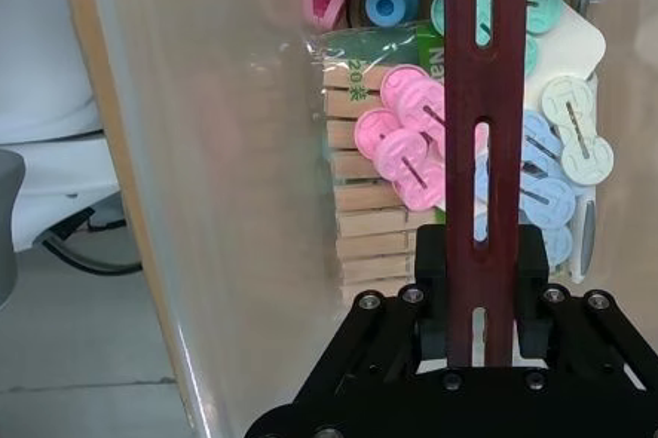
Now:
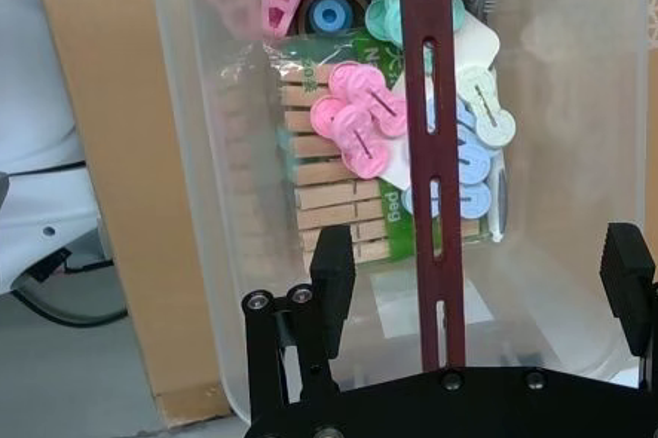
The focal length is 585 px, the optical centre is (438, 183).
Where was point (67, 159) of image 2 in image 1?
[87, 127]
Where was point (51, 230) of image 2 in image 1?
[73, 195]
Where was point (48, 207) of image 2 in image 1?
[68, 178]
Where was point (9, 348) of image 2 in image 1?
[33, 290]
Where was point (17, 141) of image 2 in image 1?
[32, 108]
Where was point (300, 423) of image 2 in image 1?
on the gripper
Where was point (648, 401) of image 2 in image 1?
on the gripper
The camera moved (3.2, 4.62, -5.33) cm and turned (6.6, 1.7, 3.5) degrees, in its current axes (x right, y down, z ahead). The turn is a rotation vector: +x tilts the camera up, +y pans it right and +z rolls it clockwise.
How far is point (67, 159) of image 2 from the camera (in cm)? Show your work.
Match in image 1: (87, 127)
Lens distortion: small
Corrected for the turn = (87, 127) rotated by (-6.6, -1.7, -3.5) degrees = (63, 217)
Shift in y = 217 - 159 = 58 px
Pixels from centre = 217 - 183 = 34 px
Depth = (focal length * move down - pixels from centre * move ahead) / shift = (585 * 4.62 - 34 * (-5.33)) / 58 = (2702.7 - (-181.22)) / 58 = 2883.92 / 58 = 49.7 cm
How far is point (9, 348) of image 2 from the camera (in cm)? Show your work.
Match in image 1: (33, 290)
Lens distortion: small
Corrected for the turn = (33, 290) rotated by (-6.6, -1.7, -3.5) degrees = (3, 391)
Shift in y = 391 - 348 = 43 px
Pixels from centre = 391 - 183 = 208 px
Depth = (focal length * move down - pixels from centre * move ahead) / shift = (585 * 4.62 - 208 * (-5.33)) / 43 = (2702.7 - (-1108.64)) / 43 = 3811.34 / 43 = 88.6 cm
